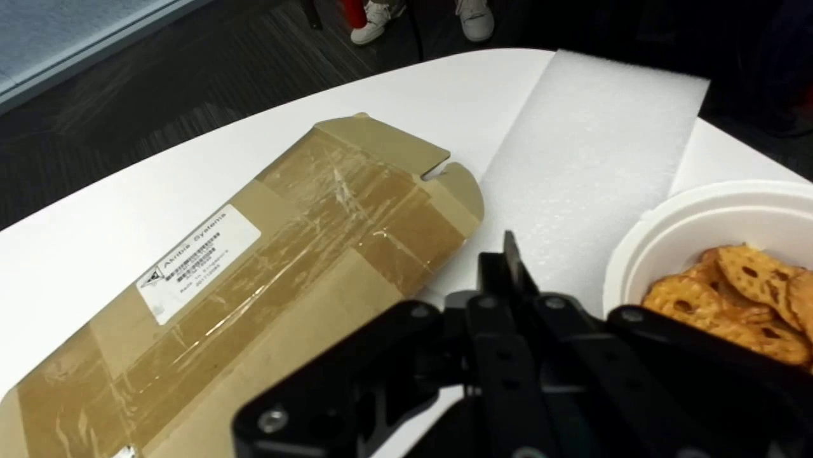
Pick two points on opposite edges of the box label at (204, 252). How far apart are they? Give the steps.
True size ≈ 7.7 cm
Opposite edges: (148, 305), (244, 217)
Size in the image = √((244 - 148)² + (305 - 217)²) = 130 px
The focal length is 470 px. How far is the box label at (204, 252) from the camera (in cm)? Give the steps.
Distance from the camera = focal length · true size / size in the image = 470 · 7.7 / 130 = 27.8 cm
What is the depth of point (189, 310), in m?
0.267
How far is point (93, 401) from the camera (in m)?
0.249
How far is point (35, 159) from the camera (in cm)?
177.4
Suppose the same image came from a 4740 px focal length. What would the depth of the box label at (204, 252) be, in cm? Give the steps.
Distance from the camera = focal length · true size / size in the image = 4740 · 7.7 / 130 = 280.8 cm
